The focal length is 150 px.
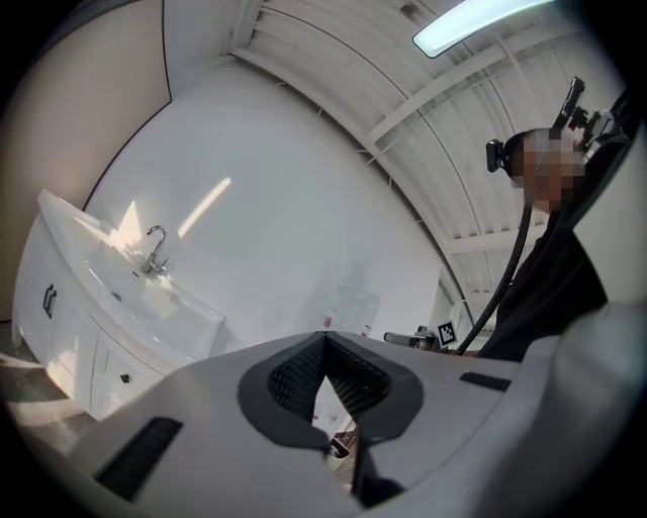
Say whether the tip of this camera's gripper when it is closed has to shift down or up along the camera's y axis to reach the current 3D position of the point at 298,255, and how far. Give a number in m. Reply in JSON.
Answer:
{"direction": "up", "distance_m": 0.072}

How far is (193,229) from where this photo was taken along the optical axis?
75.6 centimetres

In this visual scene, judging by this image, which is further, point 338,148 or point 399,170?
point 399,170

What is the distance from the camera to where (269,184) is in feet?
3.348

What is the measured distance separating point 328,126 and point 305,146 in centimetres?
49.8

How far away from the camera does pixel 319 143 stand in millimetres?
1290

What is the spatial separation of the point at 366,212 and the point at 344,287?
92.4 cm

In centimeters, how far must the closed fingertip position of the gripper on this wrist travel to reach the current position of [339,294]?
76.7

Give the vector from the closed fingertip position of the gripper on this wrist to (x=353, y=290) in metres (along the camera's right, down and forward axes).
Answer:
(0.156, 0.131, 0.723)

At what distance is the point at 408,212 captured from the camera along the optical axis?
6.247ft

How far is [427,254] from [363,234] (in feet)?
4.445

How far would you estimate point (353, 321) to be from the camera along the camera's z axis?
0.764m

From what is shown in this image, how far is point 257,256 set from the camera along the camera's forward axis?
0.941 metres

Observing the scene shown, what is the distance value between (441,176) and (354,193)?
1.142 m

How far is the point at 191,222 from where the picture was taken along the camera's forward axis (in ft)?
2.460

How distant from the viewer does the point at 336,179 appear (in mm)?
1329

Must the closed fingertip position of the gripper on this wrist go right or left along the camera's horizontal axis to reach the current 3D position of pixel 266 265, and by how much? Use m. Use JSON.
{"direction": "left", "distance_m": 0.387}

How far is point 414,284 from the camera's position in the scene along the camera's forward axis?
1.790m

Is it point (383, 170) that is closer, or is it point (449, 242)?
point (383, 170)

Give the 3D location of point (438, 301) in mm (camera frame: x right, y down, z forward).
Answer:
(2239, 863, 2519)

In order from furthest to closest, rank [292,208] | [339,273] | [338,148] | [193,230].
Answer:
[338,148] → [339,273] → [292,208] → [193,230]

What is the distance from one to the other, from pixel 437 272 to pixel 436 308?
2.621ft

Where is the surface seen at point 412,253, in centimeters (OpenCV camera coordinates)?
(116.8, -6.1, 183.5)

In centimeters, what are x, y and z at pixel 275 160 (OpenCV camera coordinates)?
(-38.5, -77.6, 105.7)

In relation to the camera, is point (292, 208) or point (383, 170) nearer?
point (292, 208)

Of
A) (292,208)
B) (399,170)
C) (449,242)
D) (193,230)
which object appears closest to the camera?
(193,230)

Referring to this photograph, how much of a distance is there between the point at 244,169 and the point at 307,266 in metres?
0.856
